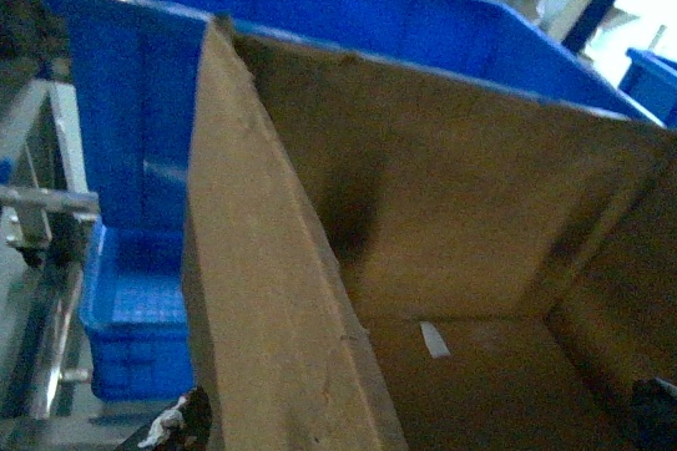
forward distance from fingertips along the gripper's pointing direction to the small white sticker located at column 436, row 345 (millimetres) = 241
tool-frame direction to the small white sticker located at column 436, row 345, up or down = down
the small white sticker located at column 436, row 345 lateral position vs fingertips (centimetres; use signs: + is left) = -3
